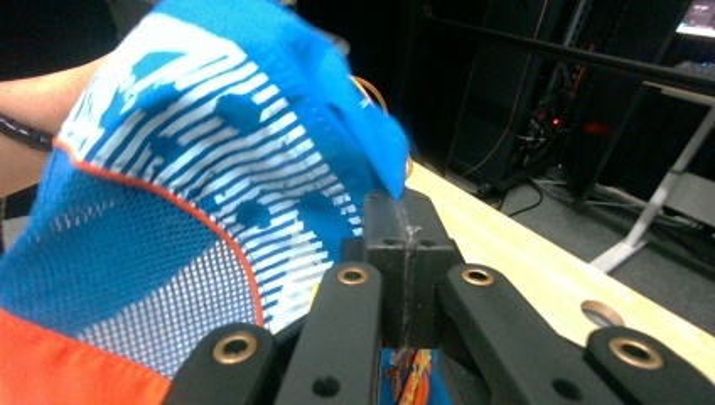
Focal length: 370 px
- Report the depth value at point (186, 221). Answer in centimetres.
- 14.1 cm
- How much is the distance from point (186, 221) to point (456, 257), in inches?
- 4.1 in
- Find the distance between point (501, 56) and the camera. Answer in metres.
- 1.379 m
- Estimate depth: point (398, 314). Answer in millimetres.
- 85 mm
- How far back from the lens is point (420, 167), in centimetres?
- 75.3 cm
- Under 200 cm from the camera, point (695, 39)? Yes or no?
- yes
